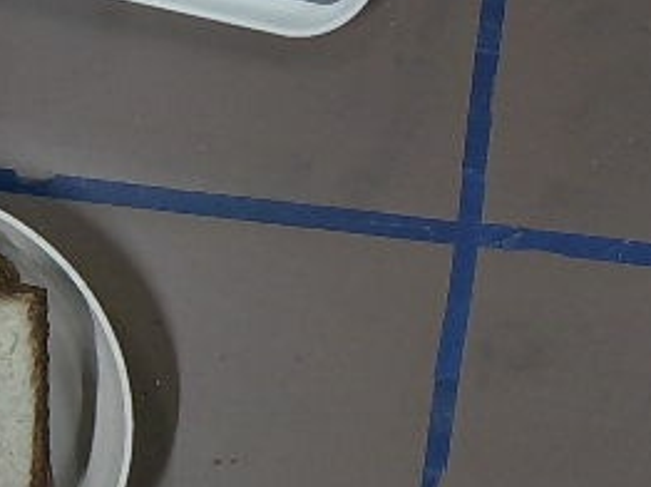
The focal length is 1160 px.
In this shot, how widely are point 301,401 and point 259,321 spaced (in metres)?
0.039

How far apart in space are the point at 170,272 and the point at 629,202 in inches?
7.74

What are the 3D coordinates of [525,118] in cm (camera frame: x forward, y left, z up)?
(48.0, -8.4, 5.3)

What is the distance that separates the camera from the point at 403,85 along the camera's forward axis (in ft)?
1.575

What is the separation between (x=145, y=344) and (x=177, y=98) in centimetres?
10.6

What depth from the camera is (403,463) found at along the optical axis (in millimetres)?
499

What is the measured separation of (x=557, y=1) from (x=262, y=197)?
0.487 ft

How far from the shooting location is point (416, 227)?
1.598 feet

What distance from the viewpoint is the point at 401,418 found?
1.630 feet

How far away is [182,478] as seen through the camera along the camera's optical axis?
1.659 feet

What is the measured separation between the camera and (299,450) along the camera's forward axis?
0.501 meters

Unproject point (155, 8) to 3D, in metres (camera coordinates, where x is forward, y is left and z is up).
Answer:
(0.480, 0.071, 0.098)

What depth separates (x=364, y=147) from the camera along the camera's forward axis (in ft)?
1.587

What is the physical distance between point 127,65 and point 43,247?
0.083m

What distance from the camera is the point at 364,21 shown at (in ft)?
1.567

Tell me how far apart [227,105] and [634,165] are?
17.3cm

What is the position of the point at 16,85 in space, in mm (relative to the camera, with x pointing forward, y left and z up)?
(488, 129, 66)

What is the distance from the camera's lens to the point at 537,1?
474 mm
